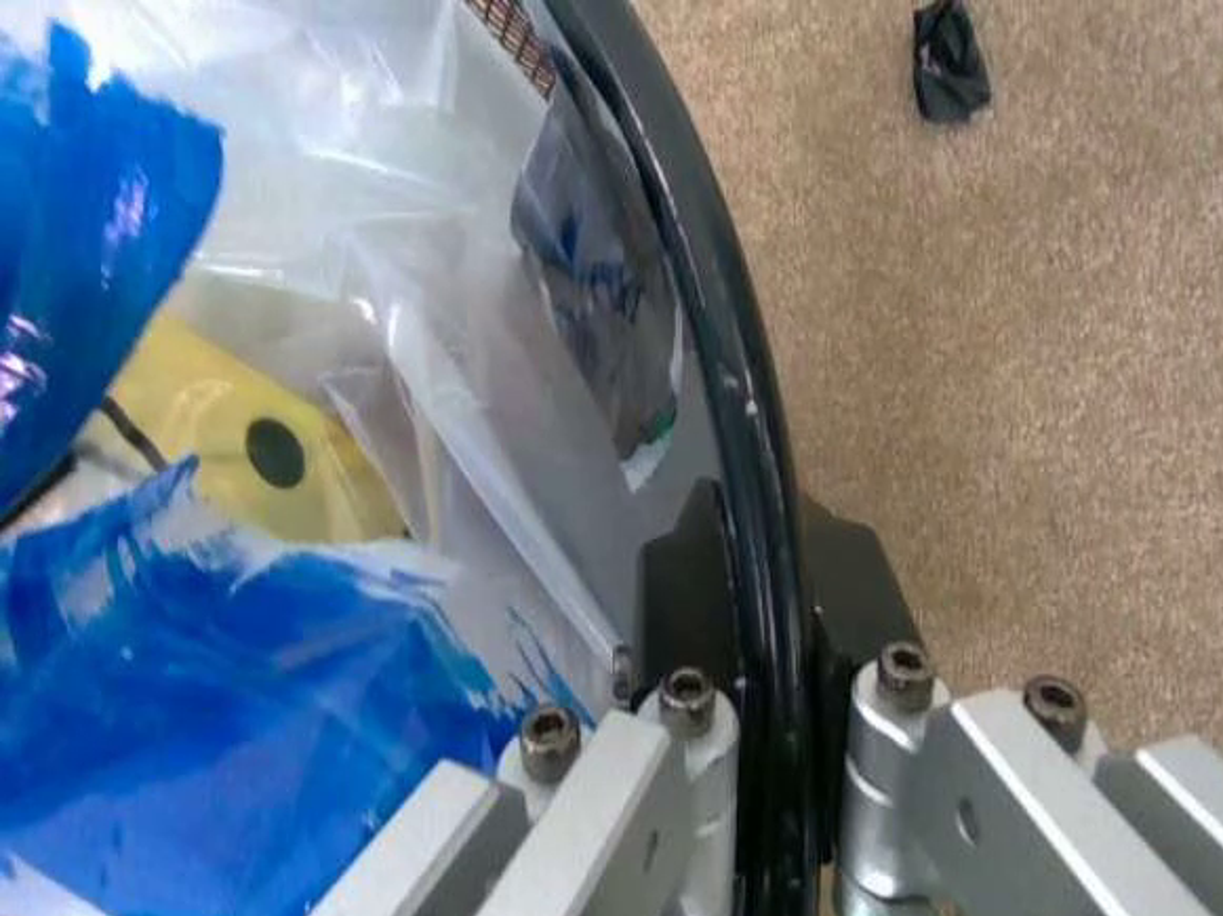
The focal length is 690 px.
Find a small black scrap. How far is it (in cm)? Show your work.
Pixel: (952, 83)
Endpoints: (914, 61), (981, 61)
Span in the image = 981 - 914 = 67 px
Real span ≈ 3.3 cm
Depth = focal length * real span / span in the image = 690 * 3.3 / 67 = 34.0 cm
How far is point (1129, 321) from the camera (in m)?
0.32
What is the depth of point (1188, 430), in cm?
30.4
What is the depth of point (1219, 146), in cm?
30.9
